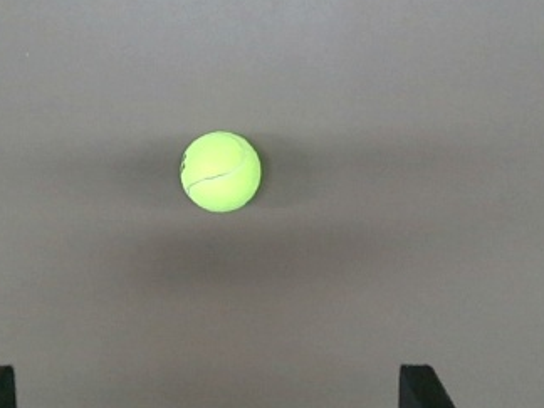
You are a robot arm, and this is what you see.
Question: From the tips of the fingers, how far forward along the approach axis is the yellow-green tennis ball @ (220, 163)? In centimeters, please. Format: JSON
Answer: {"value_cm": 33.8}

